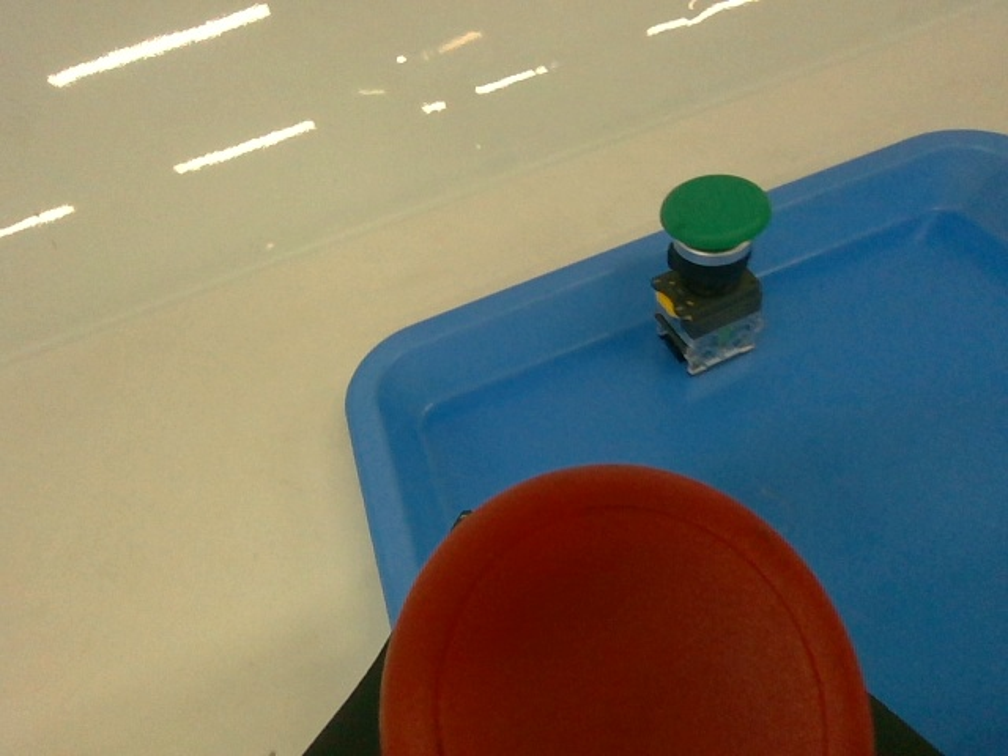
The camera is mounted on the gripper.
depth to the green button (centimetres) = 22
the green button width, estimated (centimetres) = 4
